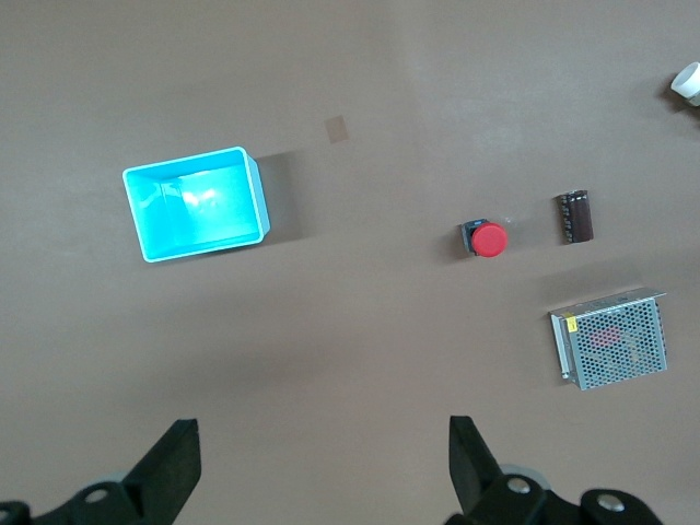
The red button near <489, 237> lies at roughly 46.9 cm from the camera.
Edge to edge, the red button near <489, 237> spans 3.9 cm.
